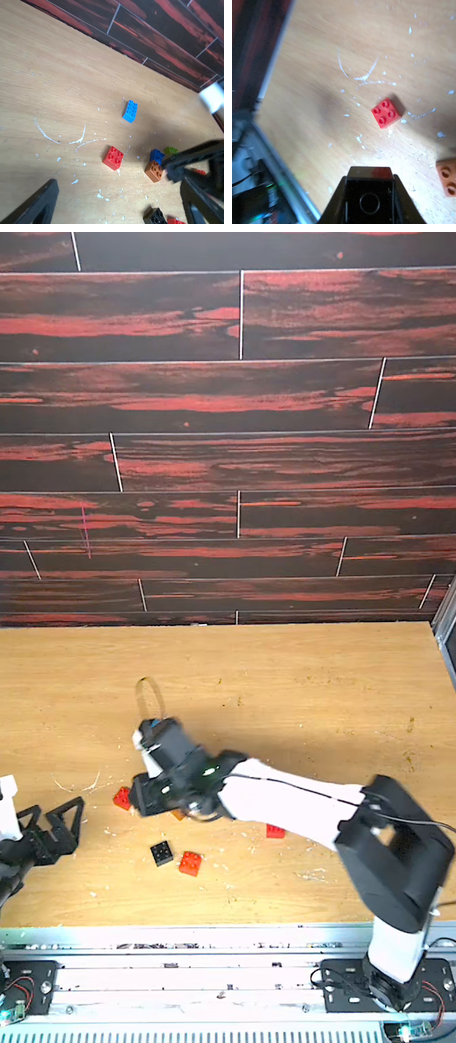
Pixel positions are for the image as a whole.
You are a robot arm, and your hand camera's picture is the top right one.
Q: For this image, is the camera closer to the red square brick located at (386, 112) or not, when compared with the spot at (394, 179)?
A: No.
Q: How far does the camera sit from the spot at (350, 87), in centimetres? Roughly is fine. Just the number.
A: 24
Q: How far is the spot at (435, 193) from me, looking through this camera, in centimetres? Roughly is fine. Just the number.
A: 14
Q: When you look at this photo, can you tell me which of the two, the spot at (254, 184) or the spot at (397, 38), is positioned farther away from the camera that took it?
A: spot at (254, 184)
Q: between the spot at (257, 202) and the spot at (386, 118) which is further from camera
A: spot at (257, 202)
